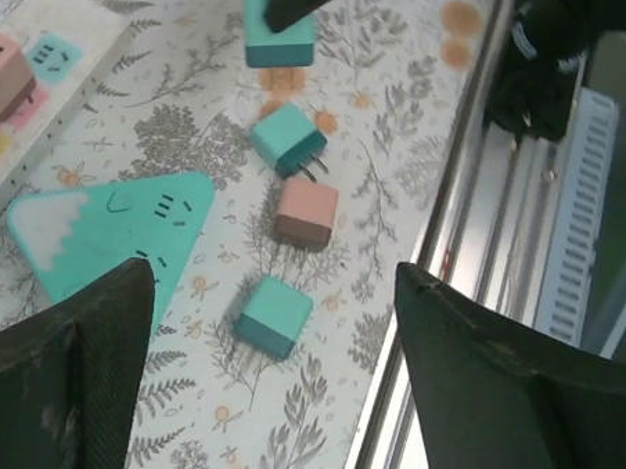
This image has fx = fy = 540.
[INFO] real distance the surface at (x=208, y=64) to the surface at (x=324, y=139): 119mm.
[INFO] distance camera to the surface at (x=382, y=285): 412mm.
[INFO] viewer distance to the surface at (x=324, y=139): 409mm.
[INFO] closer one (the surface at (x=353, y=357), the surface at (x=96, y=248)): The surface at (x=96, y=248).
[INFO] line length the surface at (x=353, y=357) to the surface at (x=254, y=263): 97mm.
